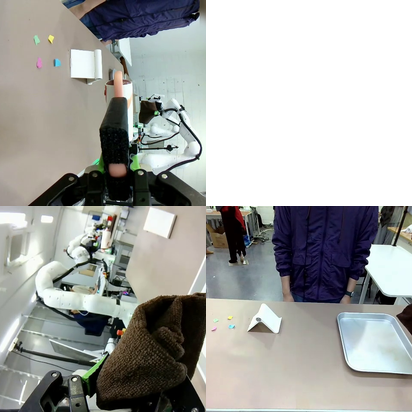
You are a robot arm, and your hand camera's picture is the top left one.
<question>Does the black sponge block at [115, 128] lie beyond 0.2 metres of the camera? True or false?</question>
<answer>false</answer>
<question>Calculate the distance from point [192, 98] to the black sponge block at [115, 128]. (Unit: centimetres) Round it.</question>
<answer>414</answer>
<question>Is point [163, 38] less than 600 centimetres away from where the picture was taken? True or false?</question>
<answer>true</answer>
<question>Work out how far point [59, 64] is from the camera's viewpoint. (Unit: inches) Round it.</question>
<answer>18</answer>
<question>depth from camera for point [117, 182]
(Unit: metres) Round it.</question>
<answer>0.10</answer>
